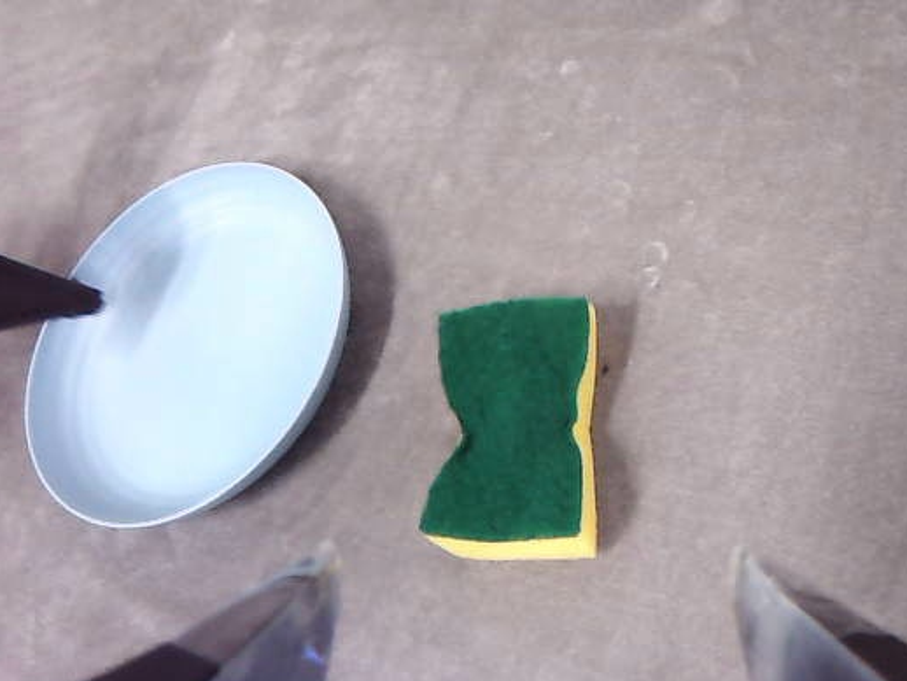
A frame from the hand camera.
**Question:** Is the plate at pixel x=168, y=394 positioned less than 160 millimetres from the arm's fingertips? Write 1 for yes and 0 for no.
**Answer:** 0

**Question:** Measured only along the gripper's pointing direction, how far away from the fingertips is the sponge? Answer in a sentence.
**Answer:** The approach depth from the fingertips to the sponge is about 148 millimetres.

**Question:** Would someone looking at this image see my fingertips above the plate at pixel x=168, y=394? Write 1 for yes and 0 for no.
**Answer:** 0.

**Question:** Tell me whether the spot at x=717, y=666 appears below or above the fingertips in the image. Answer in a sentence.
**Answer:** The spot at x=717, y=666 appears below the fingertips in the image.

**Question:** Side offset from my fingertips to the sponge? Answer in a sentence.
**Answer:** I need to move sideways to line up with the sponge, and the move is 10 millimetres left.

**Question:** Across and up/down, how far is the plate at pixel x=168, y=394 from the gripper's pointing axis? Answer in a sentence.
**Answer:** The alignment correction needed for the plate at pixel x=168, y=394 in the gripper frame is 192 millimetres left and 66 millimetres down.

